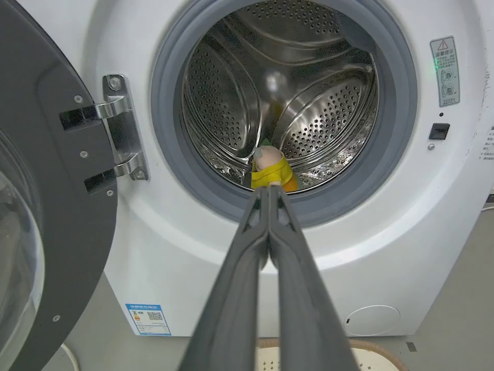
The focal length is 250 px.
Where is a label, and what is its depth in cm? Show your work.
Pixel: (443, 45)
Edge pixels: (441, 38), (451, 104)
Span in pixels = sqrt((451 - 441)^2 + (104 - 38)^2) = 67 px
Actual span ≈ 8.0 cm
Distance from the camera = focal length * actual span / span in pixels = 250 * 8.0 / 67 = 29.9 cm
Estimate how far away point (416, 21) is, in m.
0.270
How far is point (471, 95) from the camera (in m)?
0.302
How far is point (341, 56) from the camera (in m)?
0.626
